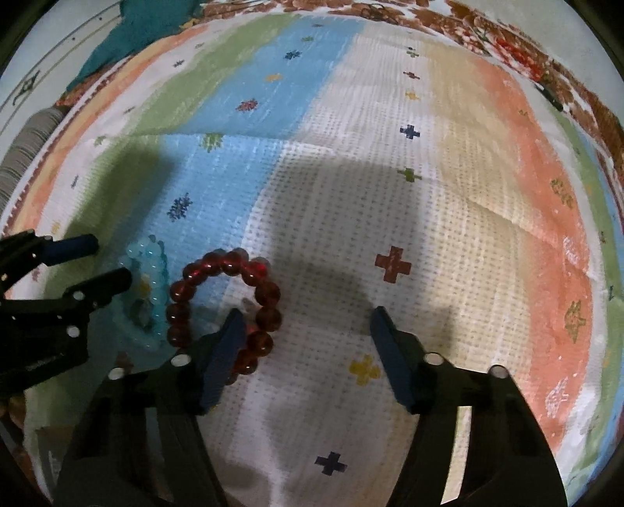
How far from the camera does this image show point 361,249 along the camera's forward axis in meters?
0.12

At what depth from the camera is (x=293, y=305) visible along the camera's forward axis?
0.12 meters

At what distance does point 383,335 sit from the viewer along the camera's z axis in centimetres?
9.5

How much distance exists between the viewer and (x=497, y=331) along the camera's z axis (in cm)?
10.6

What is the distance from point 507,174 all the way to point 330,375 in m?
0.20

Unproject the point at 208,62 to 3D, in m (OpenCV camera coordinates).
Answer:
(-0.140, -0.261, 0.223)

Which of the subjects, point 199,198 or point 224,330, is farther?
point 199,198

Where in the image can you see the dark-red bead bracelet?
(222, 300)

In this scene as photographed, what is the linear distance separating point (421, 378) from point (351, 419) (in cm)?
5.4

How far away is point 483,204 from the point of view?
0.13m

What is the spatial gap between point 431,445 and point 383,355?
0.173 feet

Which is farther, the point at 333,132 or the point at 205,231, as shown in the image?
the point at 333,132

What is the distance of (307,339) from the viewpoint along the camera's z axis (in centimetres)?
11.2

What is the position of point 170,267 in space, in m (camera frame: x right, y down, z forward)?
(-0.087, 0.008, 0.130)

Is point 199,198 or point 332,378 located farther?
point 199,198

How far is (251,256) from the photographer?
0.13 meters

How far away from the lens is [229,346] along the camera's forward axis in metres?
0.09

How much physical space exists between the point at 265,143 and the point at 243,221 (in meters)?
0.06
